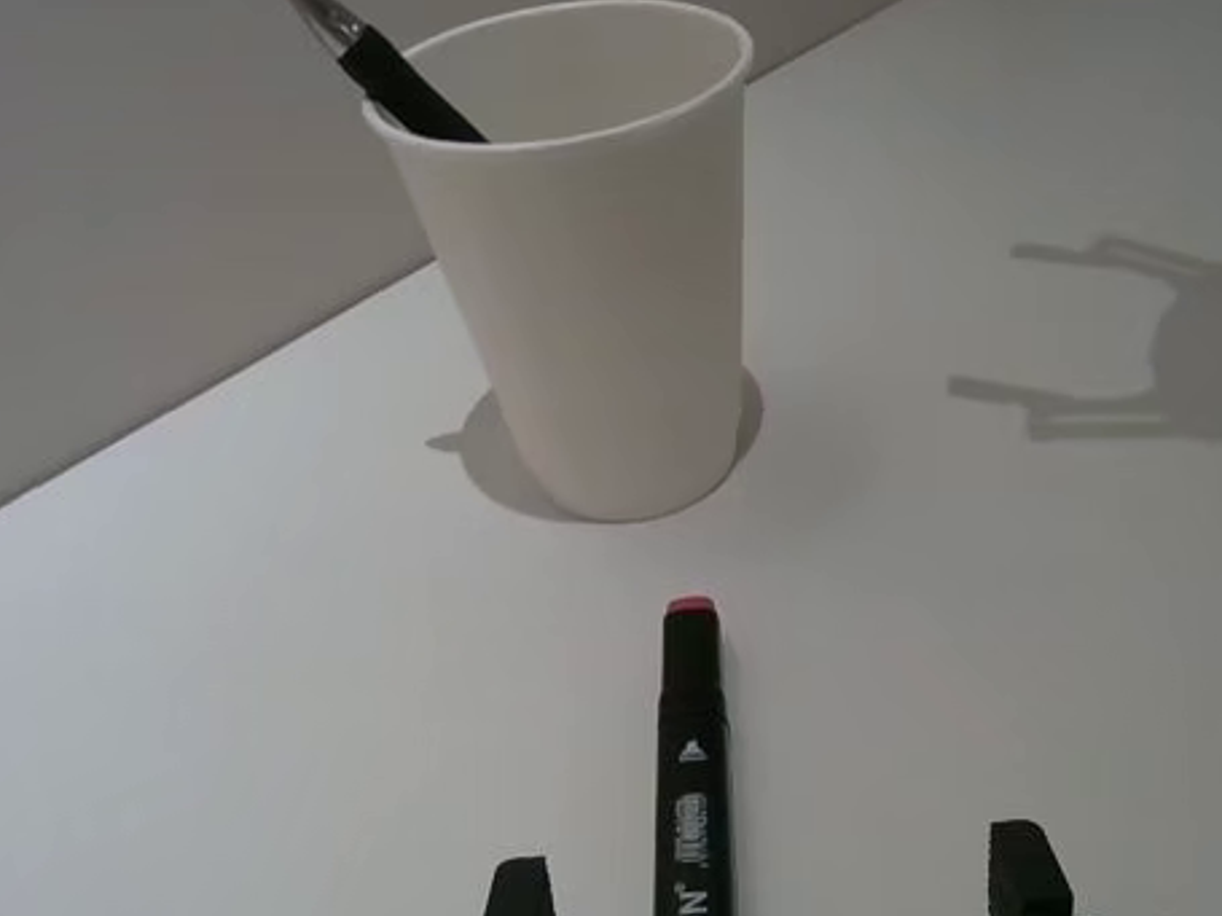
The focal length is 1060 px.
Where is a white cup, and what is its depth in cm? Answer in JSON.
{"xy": [584, 232], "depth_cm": 21.9}
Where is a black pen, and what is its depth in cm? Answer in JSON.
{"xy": [353, 41], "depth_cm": 21.9}
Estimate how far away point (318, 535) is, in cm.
30.5
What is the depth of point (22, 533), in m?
0.315
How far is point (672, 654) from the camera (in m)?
0.243
